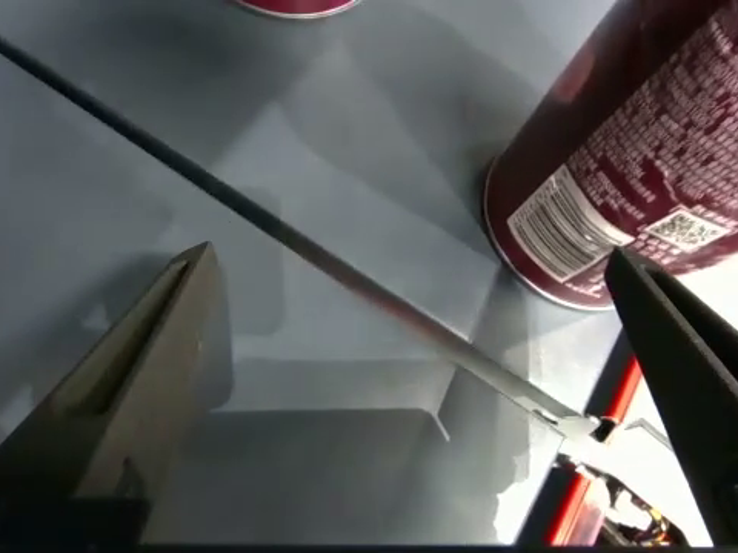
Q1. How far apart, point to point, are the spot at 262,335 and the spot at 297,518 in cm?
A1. The distance is about 4.9 centimetres.

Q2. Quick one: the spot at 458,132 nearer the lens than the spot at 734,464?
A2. No.

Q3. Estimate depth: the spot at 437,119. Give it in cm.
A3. The spot at 437,119 sits about 17.4 centimetres away.

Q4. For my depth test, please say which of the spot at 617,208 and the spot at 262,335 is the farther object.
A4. The farther one is the spot at 262,335.

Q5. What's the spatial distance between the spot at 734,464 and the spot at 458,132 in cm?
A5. Close to 12.5 centimetres.

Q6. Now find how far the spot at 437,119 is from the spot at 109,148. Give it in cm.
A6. Straight line: 10.5 centimetres.

